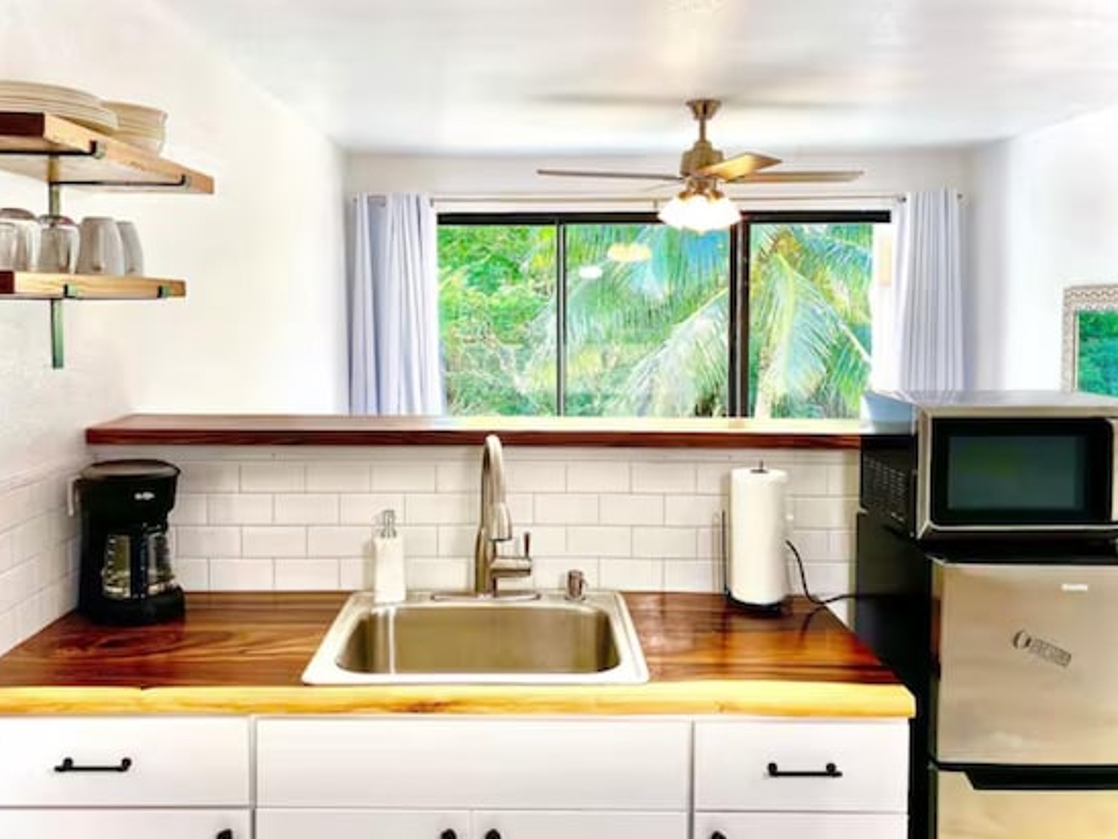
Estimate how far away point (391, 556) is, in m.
2.051
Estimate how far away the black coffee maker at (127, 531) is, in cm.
194.7
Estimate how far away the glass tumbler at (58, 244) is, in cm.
164.2
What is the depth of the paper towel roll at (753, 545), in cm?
199.9
